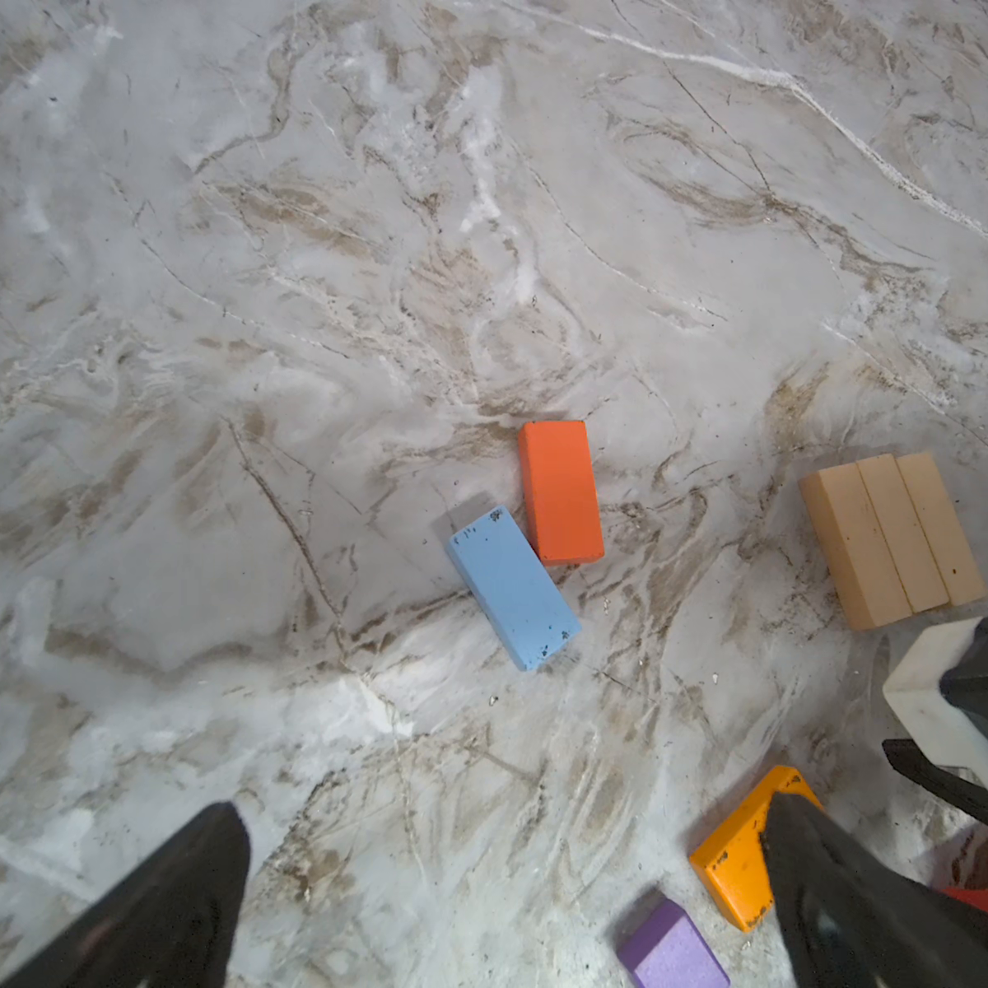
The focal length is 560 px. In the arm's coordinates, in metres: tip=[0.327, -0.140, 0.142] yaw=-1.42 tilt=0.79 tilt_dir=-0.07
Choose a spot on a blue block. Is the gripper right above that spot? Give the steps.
Blue block: at (504, 574)
Going straight down, the gripper lands at: (432, 763)
Error right in the picture ≈ 0.025 m
Error up in the picture ≈ 0.068 m
Picture right, in the arm's axes = (cos(yaw), sin(yaw)) = (cos(-1.42), sin(-1.42)) = (0.150, -0.989)
Picture up, in the arm's axes = (-sin(yaw), cos(yaw)) = (0.989, 0.150)
Move = error right × picture right + error up × picture up = 0.025 × (0.150, -0.989) + 0.068 × (0.989, 0.150) = (0.071, -0.015) m
Target = tip + move = (0.327, -0.140) + (0.071, -0.015) = (0.398, -0.155) m
Distance to move = √(0.071² + (-0.015)²) = 0.073 m
Lined up (within 0.02 m)? 0.073 ≥ 0.02, so no
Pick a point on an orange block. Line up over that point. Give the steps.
Orange block: at (553, 444)
Going straight down, the gripper lands at: (432, 763)
Error right in the picture ≈ 0.048 m
Error up in the picture ≈ 0.124 m
Picture right, in the arm's axes = (cos(yaw), sin(yaw)) = (cos(-1.42), sin(-1.42)) = (0.150, -0.989)
Picture up, in the arm's axes = (-sin(yaw), cos(yaw)) = (0.989, 0.150)
Move = error right × picture right + error up × picture up = 0.048 × (0.150, -0.989) + 0.124 × (0.989, 0.150) = (0.130, -0.029) m
Target = tip + move = (0.327, -0.140) + (0.130, -0.029) = (0.457, -0.169) m
Distance to move = √(0.130² + (-0.029)²) = 0.133 m
Already lined up (within 0.02 m)? 0.133 ≥ 0.02, so no
